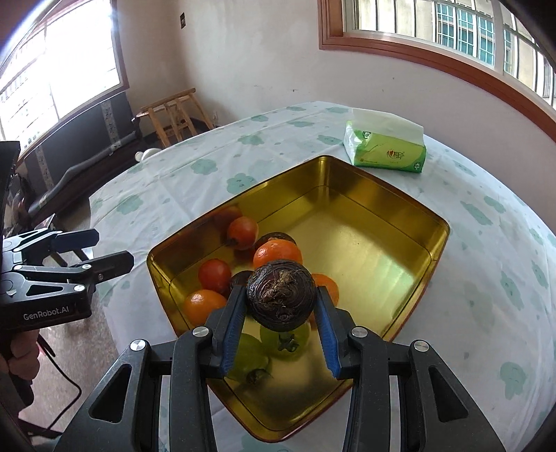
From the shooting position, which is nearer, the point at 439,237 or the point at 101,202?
the point at 439,237

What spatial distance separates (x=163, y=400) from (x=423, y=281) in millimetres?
248

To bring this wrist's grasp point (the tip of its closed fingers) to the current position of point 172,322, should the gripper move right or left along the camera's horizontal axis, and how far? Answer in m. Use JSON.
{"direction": "left", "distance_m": 0.071}

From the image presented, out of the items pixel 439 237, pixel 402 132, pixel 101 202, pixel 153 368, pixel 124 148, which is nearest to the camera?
pixel 153 368

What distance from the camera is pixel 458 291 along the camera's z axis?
0.542ft

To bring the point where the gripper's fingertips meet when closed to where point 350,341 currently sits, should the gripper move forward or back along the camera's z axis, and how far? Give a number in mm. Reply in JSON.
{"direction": "back", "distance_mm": 56}

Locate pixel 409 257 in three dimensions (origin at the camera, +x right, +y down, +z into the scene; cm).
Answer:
(14.2, 2.4, 20.0)

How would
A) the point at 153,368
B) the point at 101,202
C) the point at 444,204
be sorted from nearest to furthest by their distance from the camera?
the point at 153,368, the point at 444,204, the point at 101,202

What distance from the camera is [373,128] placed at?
0.935 ft

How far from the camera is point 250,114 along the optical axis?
1.397 m

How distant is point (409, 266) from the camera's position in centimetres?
19.3

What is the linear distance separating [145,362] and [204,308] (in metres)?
0.092

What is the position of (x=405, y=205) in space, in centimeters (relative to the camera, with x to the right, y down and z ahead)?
(13.6, -3.2, 20.0)

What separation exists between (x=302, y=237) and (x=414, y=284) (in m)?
0.128

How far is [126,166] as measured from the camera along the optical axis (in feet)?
5.274

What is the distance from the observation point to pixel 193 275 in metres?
0.202

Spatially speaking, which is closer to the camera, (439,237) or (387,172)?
(439,237)

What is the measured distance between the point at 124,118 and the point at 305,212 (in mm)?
2618

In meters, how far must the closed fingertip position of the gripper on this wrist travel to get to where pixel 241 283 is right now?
0.050

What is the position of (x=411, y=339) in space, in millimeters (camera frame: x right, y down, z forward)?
(116, 91, 144)

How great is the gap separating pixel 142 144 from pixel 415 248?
7.430 ft

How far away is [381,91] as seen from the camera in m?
0.631

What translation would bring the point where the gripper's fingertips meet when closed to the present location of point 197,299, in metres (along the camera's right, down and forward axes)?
(-0.063, 0.013, 0.021)

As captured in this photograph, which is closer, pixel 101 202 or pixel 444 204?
pixel 444 204

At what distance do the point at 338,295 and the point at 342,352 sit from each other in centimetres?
9.3

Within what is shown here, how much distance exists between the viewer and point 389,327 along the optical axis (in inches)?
6.11

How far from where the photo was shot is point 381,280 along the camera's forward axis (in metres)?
0.187
